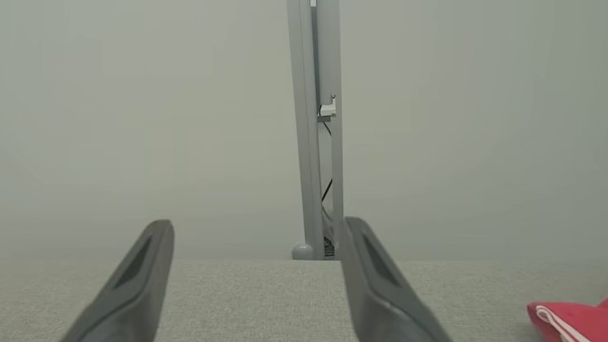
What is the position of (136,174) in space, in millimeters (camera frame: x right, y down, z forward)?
(-302, 7, 715)

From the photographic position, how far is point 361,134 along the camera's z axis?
69.0 cm

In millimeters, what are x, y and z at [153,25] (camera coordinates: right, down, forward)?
(-241, -235, 634)

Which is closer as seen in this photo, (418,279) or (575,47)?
(418,279)

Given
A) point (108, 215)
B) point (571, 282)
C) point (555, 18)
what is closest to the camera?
point (571, 282)

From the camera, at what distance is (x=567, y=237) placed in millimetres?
718

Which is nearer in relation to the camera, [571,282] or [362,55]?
[571,282]

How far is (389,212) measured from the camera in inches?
28.86

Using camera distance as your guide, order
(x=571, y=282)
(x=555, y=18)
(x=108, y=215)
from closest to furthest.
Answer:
(x=571, y=282) → (x=555, y=18) → (x=108, y=215)

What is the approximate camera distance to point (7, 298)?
404mm

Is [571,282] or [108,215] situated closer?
[571,282]

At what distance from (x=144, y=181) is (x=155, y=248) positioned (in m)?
0.68

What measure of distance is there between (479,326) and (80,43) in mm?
677

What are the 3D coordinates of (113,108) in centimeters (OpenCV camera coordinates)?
(-32.8, -10.9, 67.6)

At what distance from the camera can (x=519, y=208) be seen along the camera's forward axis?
2.324ft

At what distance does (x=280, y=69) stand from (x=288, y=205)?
0.23 meters

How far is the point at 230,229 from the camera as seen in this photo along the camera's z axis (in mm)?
747

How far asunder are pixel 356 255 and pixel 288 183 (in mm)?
623

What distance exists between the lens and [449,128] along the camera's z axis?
2.212 ft

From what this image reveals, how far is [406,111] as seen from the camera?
671mm

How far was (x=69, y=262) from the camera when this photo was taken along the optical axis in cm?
48.3

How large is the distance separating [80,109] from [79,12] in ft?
0.54

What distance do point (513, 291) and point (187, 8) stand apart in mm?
566
